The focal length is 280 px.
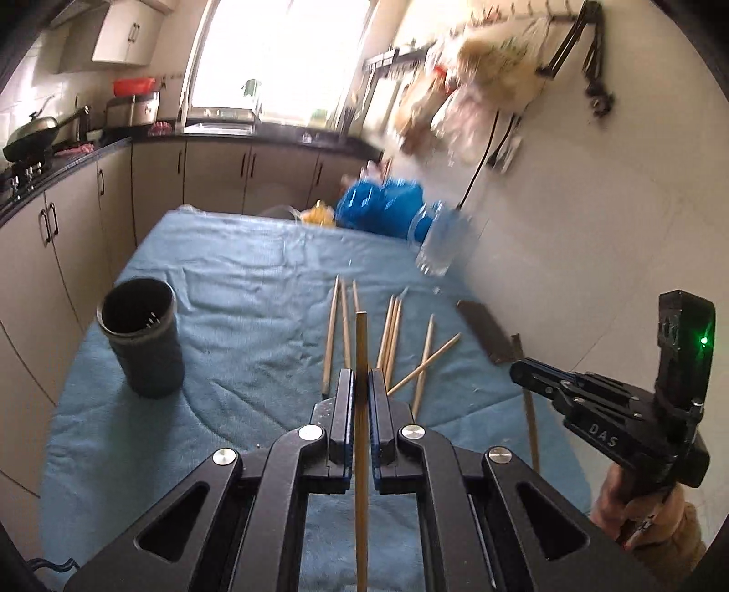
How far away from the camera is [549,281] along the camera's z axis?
518mm

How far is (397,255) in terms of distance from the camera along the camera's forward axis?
0.64 metres

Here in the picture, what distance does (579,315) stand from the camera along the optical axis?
44.0 cm

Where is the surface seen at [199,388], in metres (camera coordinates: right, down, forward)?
(-0.170, 0.088, 0.249)

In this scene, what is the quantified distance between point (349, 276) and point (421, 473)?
1.491 feet

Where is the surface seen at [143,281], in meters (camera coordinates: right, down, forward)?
(-0.211, -0.022, 0.209)

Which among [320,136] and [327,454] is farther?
[320,136]

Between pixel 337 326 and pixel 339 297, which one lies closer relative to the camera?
pixel 337 326

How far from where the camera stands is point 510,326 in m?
0.62

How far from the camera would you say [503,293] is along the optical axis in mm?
648

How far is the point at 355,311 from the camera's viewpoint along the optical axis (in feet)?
1.42

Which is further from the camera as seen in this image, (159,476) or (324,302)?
(324,302)

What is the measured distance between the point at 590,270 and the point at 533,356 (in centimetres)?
23.6

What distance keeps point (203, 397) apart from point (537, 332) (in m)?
0.64

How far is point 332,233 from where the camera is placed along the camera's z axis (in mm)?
626

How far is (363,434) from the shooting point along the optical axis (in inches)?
4.55

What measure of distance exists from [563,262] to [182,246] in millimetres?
757

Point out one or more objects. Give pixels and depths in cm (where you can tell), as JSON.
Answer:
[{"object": "blue cloth", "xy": [255, 292], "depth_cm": 39.7}, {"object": "pale chopstick", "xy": [361, 346]}, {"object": "dark holder", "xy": [141, 337], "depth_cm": 17.2}]
